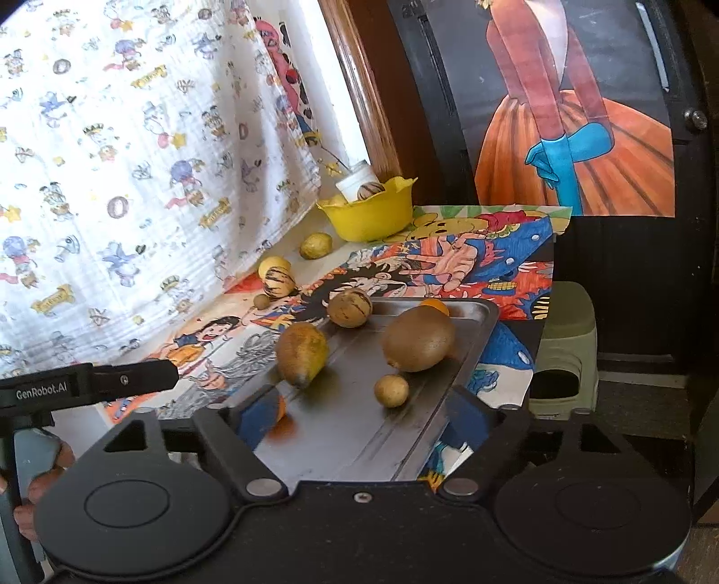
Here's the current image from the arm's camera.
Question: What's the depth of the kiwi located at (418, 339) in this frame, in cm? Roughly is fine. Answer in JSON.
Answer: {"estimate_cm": 27}

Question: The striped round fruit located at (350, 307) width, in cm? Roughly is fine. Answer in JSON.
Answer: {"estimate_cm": 5}

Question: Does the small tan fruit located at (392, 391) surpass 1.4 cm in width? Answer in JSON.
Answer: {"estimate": true}

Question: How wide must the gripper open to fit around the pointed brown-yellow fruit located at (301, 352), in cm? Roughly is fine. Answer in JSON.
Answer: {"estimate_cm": 5}

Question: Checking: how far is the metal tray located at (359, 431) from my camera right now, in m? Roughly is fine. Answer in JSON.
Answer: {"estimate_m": 0.24}

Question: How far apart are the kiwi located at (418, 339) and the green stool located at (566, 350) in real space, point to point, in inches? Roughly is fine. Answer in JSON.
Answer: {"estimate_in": 23}

